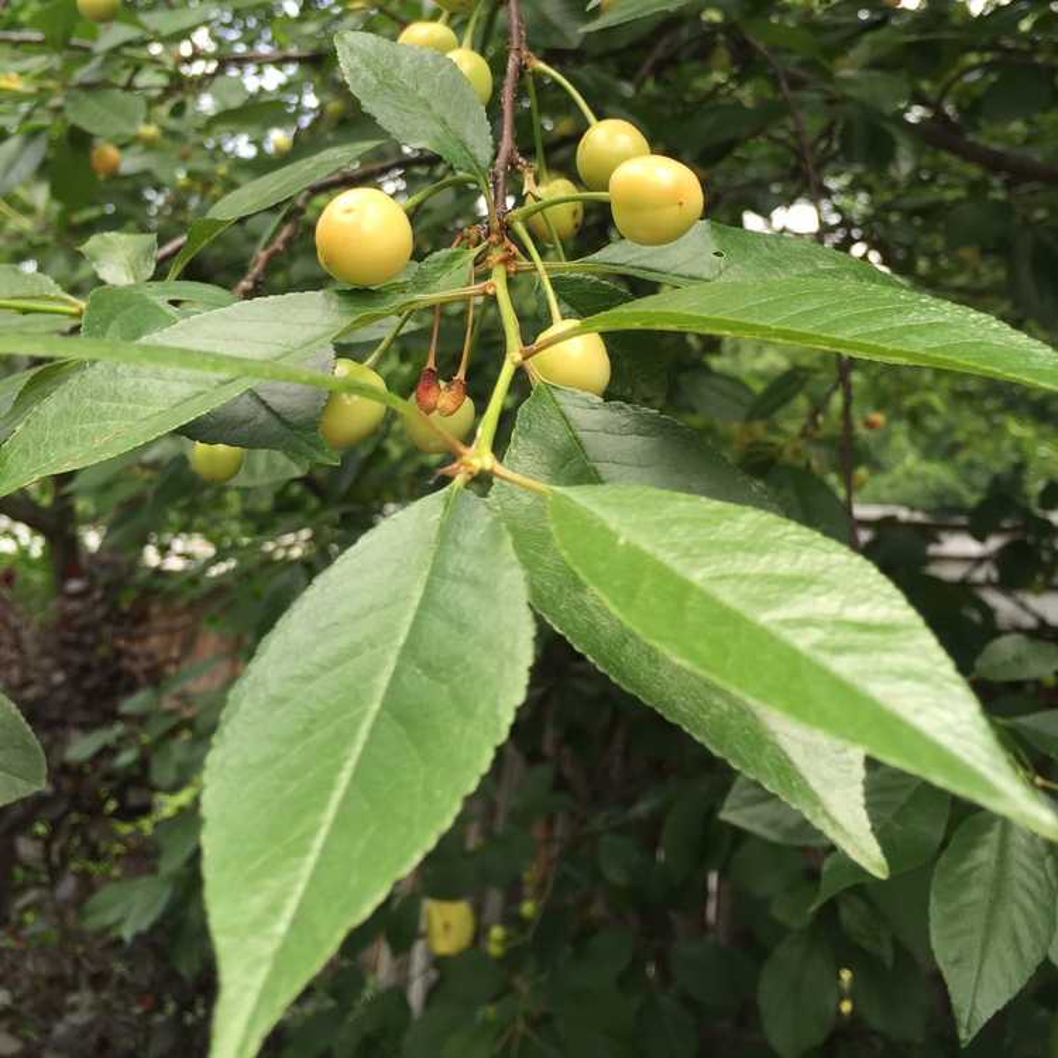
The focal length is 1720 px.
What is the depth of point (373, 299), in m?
0.29
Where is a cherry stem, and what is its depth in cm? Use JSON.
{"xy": [539, 268], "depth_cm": 29.6}
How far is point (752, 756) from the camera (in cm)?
24.8
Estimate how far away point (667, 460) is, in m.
0.28
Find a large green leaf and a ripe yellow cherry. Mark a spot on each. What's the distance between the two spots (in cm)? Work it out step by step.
Large green leaf: at (634, 662), depth ≈ 26.0 cm
Ripe yellow cherry: at (363, 237), depth ≈ 29.5 cm
Offset across the image ≈ 8.3 cm
Depth offset = 29.5 - 26.0 = 3.5 cm
Distance = √(offset across the image² + depth offset²) = √(8.3² + 3.5²) = 9.0 cm
